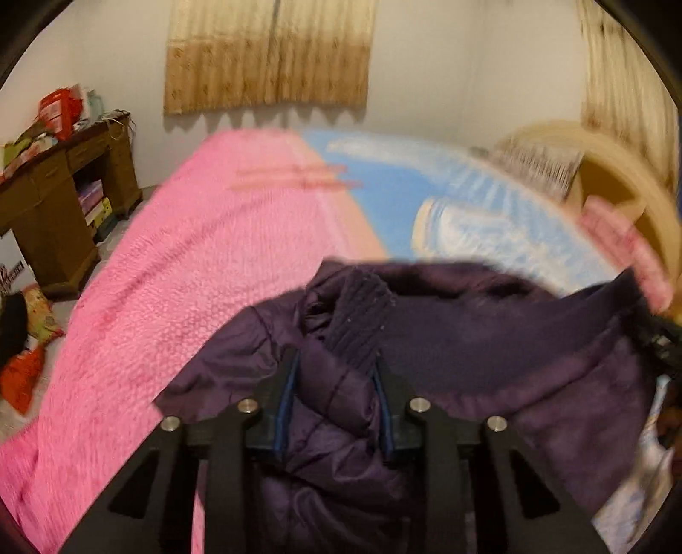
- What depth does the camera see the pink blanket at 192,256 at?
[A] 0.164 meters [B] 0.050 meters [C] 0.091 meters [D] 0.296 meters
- [D]
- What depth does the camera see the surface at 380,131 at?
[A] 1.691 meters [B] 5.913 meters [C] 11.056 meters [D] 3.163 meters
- [A]
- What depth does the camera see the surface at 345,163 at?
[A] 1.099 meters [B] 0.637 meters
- [B]
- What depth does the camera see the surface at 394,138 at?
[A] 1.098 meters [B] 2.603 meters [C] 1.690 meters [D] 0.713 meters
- [A]
